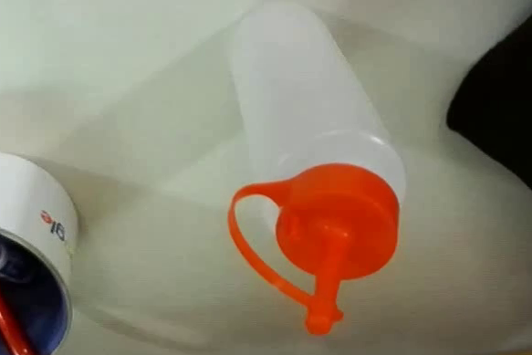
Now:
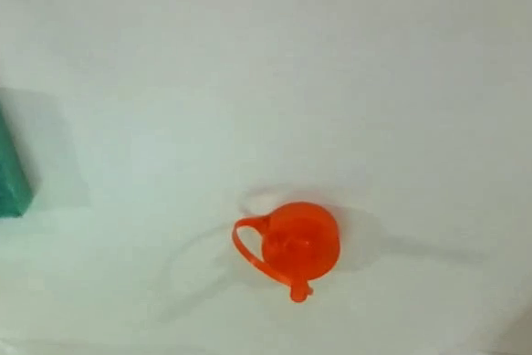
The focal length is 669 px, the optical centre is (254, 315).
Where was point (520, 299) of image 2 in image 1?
out of view
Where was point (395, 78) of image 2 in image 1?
out of view
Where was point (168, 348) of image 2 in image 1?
out of view
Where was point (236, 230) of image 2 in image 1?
out of view
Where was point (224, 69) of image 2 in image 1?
out of view
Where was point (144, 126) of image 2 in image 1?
out of view
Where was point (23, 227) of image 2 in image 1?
out of view
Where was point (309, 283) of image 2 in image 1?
out of view
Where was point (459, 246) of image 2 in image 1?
out of view
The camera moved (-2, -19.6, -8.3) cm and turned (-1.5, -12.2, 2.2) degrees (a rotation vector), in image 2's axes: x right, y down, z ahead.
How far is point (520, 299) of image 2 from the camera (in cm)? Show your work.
Same point in image 1: out of view, so can't triangulate
Depth by eye ≈ 38.0 cm
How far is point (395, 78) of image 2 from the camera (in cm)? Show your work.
Same point in image 1: out of view, so can't triangulate
Depth by eye ≈ 30.4 cm
